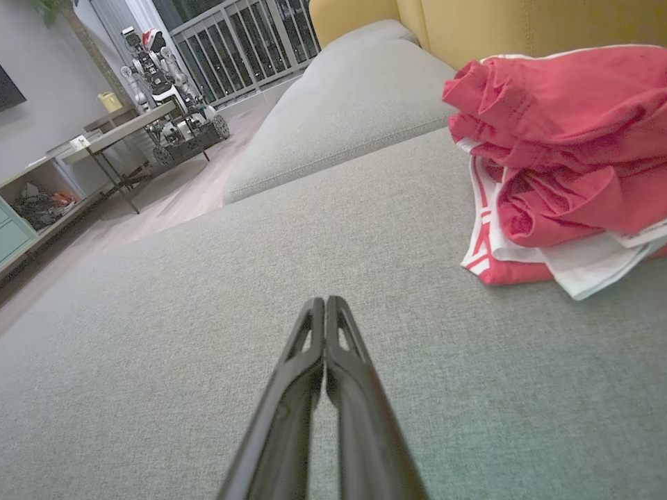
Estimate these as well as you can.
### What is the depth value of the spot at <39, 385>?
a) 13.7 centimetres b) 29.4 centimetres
b) 29.4 centimetres

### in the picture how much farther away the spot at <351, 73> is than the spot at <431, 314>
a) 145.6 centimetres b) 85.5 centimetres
b) 85.5 centimetres

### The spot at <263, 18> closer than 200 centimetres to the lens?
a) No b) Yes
a) No

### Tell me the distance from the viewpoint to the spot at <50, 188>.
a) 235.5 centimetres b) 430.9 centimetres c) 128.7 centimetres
a) 235.5 centimetres

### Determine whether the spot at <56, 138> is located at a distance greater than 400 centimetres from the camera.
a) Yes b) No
b) No

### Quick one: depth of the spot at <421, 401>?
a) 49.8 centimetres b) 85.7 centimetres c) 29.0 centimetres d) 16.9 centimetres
d) 16.9 centimetres

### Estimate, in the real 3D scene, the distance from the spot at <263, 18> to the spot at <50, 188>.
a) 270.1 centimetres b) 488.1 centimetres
a) 270.1 centimetres

